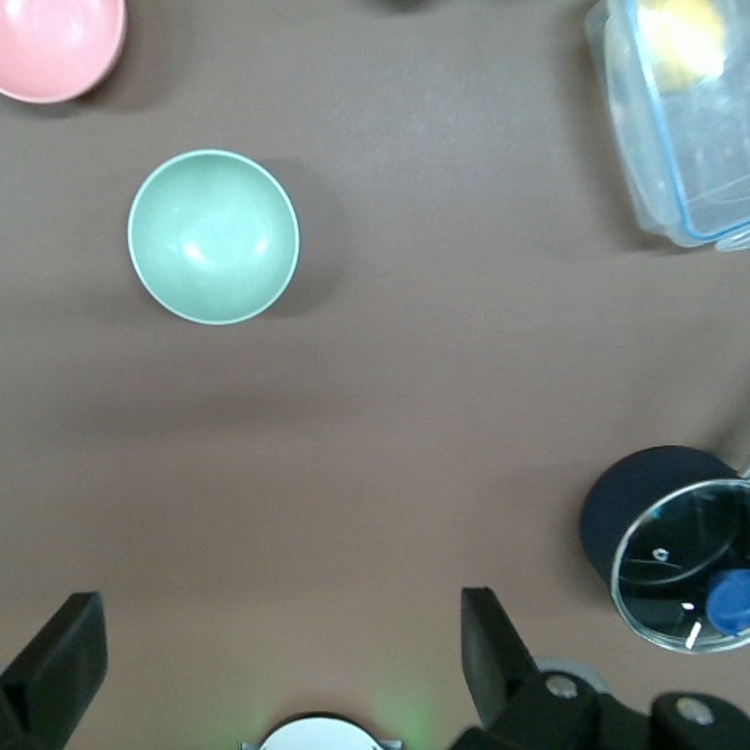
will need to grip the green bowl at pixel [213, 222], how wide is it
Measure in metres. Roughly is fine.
0.14 m
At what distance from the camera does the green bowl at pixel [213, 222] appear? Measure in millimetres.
518 mm
